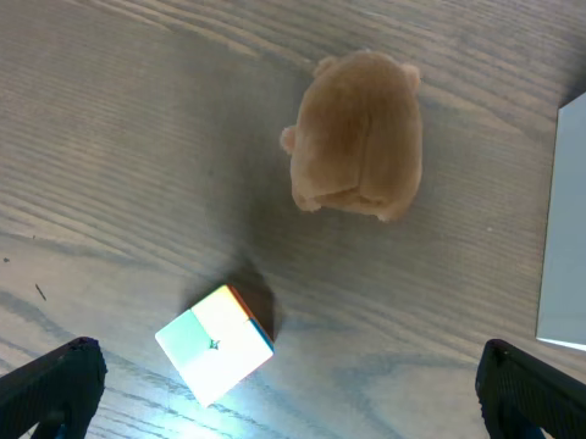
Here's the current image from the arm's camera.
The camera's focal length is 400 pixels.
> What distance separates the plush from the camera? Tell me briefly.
Depth: 227 millimetres.
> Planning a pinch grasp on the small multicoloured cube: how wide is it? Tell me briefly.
Around 51 millimetres across.
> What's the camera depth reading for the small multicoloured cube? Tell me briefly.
Approximately 224 millimetres.
